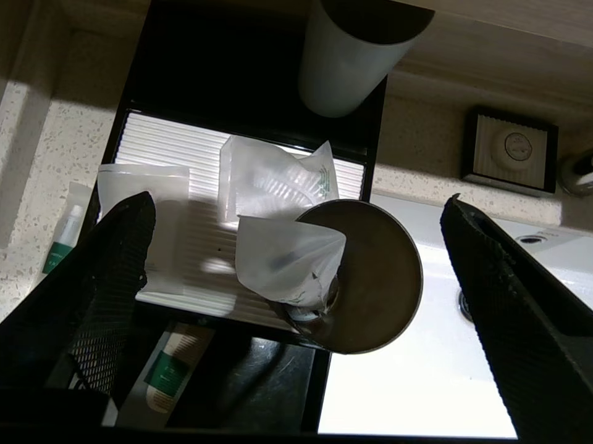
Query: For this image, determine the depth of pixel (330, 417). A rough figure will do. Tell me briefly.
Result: It's roughly 49 cm from the lens.
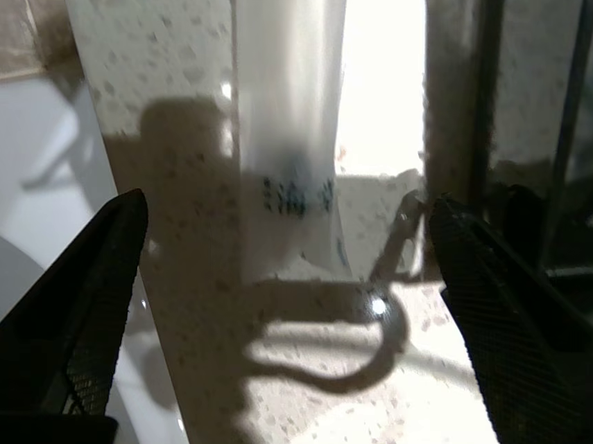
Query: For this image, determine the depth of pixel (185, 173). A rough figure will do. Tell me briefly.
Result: It's roughly 14 cm from the lens.
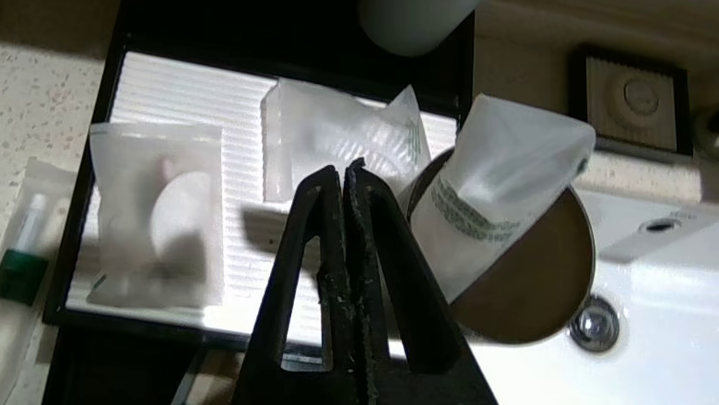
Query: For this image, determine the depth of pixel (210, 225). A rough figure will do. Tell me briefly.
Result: It's roughly 30 cm from the lens.
